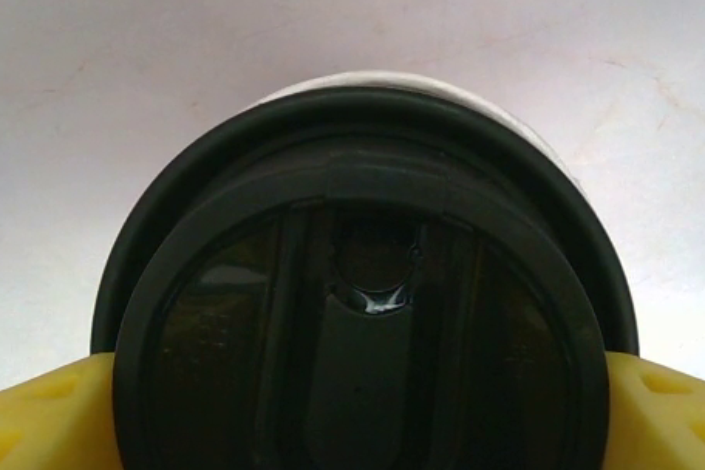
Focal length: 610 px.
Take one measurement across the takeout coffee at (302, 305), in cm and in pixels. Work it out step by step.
Physical size ≈ 8.4 cm
Edge pixels: (96, 305), (631, 305)
Apparent size = 631 - 96 = 535 px
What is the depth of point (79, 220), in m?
0.221
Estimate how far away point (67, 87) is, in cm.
21.7
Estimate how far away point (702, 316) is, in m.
0.222
